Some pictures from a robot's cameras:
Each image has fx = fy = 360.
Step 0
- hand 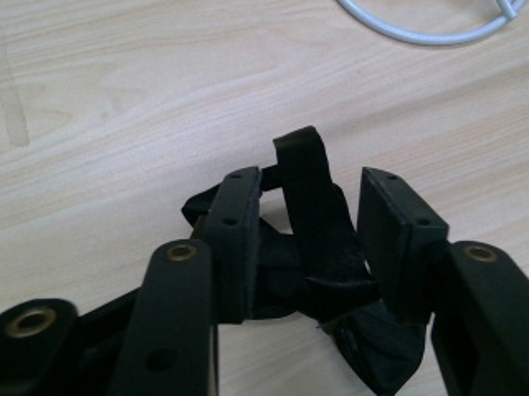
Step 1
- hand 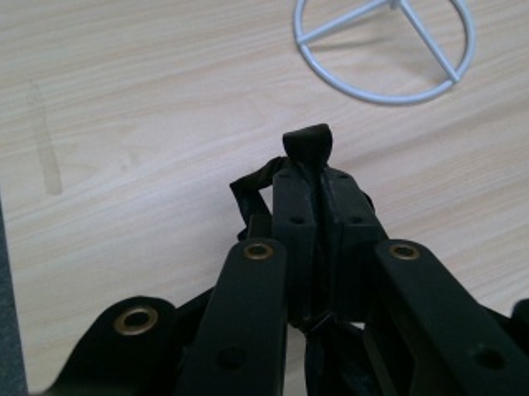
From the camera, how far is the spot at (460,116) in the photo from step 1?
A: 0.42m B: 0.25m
B: 0.25m

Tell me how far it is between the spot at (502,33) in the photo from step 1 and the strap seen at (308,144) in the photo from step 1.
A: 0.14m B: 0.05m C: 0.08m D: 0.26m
D: 0.26m

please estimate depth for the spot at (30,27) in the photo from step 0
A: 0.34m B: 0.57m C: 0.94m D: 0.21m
D: 0.21m

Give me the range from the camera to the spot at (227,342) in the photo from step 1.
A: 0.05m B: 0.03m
A: 0.05m

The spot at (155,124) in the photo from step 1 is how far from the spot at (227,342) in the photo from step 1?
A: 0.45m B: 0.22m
B: 0.22m

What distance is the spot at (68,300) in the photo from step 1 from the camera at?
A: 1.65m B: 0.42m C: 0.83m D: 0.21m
D: 0.21m

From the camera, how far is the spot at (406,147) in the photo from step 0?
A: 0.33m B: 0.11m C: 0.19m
C: 0.19m

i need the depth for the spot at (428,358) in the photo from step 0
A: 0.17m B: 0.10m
A: 0.17m

